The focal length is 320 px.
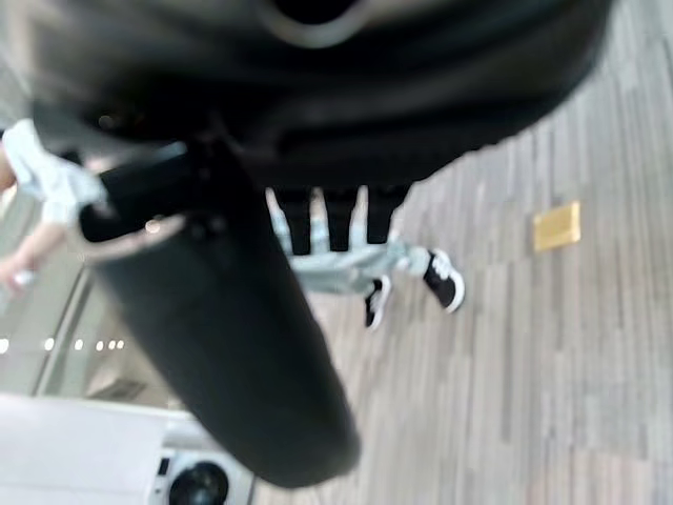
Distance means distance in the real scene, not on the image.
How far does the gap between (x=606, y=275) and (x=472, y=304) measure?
16.17 inches

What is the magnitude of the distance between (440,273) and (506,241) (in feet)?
0.77

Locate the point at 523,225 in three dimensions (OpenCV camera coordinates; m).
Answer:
(0.591, -0.119, 1.001)

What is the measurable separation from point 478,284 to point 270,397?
1.17 metres

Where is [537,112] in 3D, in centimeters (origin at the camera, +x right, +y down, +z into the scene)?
(3.9, -3.0, 6.2)

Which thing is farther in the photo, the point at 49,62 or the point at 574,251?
the point at 574,251

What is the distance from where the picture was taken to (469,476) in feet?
3.10

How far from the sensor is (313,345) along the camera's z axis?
6.7 cm

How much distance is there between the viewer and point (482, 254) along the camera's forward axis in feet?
3.71

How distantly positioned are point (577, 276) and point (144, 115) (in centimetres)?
100.3

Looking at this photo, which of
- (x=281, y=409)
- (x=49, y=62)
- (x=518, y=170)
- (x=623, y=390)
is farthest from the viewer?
(x=518, y=170)

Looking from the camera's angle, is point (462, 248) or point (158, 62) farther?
point (462, 248)

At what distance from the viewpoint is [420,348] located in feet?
4.31

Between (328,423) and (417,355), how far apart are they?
4.393 feet

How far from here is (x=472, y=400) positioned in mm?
1005

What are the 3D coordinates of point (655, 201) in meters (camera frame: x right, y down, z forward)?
(0.716, -0.139, 0.702)

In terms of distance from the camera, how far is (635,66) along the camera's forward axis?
2.637 ft

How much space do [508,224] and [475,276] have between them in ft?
0.67

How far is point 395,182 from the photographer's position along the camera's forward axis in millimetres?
90

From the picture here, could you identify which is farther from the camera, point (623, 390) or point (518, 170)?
point (518, 170)

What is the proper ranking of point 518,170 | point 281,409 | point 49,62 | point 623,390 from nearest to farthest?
point 49,62 → point 281,409 → point 623,390 → point 518,170

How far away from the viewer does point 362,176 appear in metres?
0.08

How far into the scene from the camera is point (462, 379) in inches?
42.00
